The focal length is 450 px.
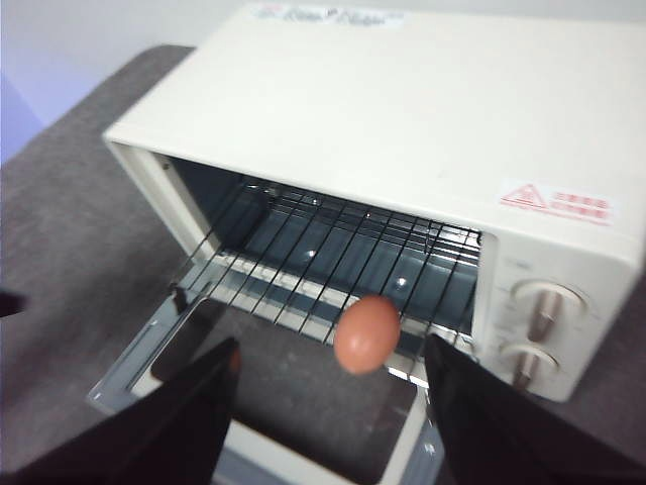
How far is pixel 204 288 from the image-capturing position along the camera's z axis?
48.2cm

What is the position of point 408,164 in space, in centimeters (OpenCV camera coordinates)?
(4.5, -4.5, 26.5)

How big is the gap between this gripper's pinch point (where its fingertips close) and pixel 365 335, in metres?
0.207

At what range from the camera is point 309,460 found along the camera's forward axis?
0.363 m

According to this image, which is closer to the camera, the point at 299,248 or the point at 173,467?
the point at 173,467

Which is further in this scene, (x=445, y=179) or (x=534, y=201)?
(x=445, y=179)

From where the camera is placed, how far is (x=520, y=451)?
72mm

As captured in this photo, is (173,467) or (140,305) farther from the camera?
(140,305)

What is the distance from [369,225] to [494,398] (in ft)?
1.290

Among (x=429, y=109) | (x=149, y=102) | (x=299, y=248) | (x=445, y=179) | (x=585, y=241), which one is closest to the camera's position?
(x=585, y=241)

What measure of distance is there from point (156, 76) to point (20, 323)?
1.622 ft

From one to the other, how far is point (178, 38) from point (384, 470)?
32.28 inches

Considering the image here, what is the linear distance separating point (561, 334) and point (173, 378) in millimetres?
242

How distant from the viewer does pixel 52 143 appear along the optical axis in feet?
2.428

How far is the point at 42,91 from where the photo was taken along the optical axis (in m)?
1.231

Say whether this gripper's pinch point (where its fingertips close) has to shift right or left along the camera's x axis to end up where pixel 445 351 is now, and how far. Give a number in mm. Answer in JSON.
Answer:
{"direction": "right", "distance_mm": 26}

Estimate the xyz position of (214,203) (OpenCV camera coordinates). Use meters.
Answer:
(-0.113, -0.036, 0.441)

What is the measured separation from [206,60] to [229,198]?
0.132 m

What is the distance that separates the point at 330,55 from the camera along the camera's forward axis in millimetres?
356

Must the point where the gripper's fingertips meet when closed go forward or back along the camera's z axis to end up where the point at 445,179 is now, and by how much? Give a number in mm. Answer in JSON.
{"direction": "forward", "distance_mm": 129}

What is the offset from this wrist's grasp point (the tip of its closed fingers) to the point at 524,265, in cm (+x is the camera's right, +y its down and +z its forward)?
(10.0, -1.7, 11.5)

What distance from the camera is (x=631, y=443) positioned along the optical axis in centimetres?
33.4

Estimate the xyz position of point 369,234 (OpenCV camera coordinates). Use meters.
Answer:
(0.041, -0.006, 0.475)

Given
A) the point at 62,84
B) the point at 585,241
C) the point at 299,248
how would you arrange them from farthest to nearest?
the point at 62,84
the point at 299,248
the point at 585,241

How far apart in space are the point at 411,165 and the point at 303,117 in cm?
9.1

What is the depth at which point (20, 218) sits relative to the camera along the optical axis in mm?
633

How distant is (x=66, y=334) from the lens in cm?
49.3
